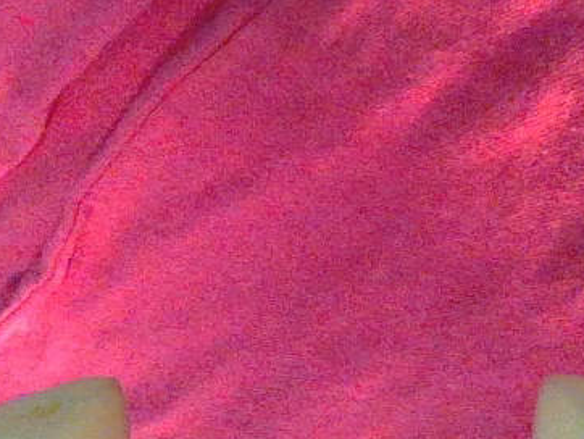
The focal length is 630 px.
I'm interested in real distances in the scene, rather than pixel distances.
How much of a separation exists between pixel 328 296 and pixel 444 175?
0.138 feet

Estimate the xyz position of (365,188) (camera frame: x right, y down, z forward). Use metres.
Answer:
(0.015, -0.006, 0.124)

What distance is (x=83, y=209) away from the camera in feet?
0.604

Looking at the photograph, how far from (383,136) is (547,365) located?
52mm

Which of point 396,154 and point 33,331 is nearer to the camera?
point 396,154

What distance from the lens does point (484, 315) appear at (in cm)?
12.0

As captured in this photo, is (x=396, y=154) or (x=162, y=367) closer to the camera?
(x=396, y=154)

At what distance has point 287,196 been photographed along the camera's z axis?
5.40 inches

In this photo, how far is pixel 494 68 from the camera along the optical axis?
0.328ft

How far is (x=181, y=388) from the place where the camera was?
188 mm

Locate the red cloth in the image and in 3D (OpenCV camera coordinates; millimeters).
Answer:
(367, 104), at (14, -22, 117)

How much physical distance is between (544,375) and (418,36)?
0.218ft

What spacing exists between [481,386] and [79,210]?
4.73 inches

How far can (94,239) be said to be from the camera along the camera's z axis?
18.6cm

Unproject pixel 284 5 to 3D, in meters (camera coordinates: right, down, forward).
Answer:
(-0.001, -0.041, 0.119)

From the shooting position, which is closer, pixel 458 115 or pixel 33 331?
pixel 458 115

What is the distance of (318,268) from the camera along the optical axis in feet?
0.458

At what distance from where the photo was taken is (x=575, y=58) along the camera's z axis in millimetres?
93
